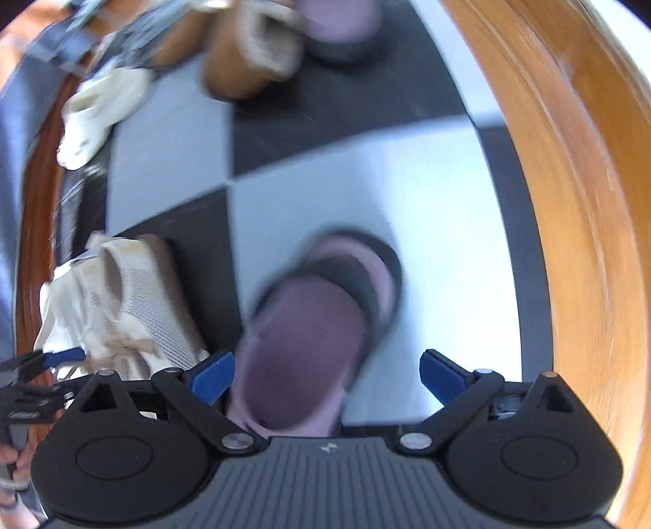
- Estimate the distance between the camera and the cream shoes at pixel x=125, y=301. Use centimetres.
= 27.7
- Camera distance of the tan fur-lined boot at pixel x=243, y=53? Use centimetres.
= 27.0
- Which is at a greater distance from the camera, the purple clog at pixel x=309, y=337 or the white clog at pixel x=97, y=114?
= white clog
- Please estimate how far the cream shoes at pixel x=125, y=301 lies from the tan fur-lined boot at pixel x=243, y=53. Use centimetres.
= 31.3
